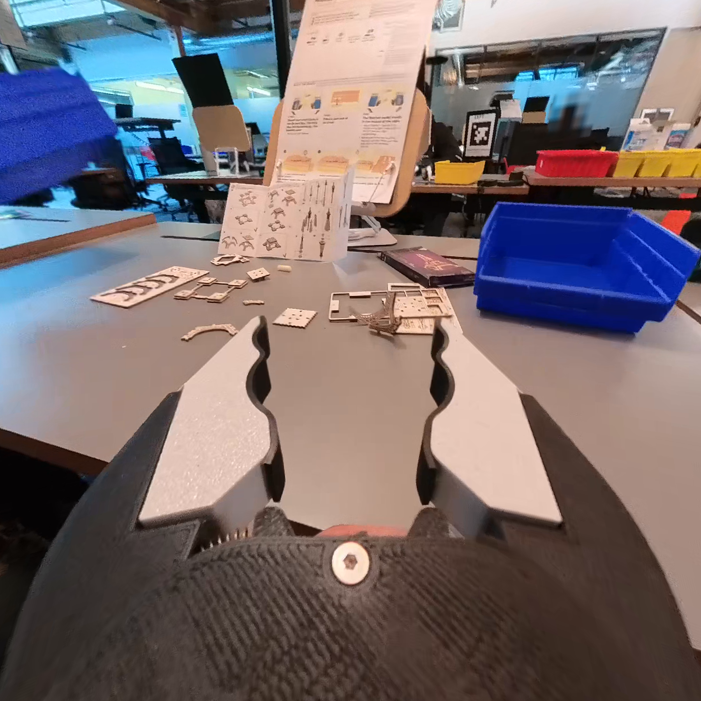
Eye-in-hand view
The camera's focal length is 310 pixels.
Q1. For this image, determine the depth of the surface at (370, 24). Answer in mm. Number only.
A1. 606

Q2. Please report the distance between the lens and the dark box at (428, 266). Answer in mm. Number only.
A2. 547

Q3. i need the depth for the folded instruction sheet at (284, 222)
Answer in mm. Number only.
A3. 654

